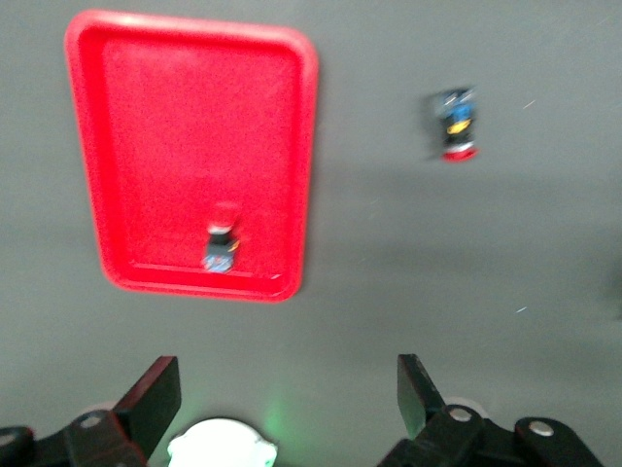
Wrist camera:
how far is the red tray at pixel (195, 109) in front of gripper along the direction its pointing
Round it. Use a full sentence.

To be level with the red tray at pixel (195, 109), the gripper must still advance 29 cm.

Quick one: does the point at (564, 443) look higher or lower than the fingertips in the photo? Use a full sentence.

The point at (564, 443) is lower in the photo.

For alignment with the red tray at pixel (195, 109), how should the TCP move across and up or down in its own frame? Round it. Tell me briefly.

Move 13 cm to the left and 19 cm up.

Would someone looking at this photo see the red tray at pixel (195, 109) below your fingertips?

No.

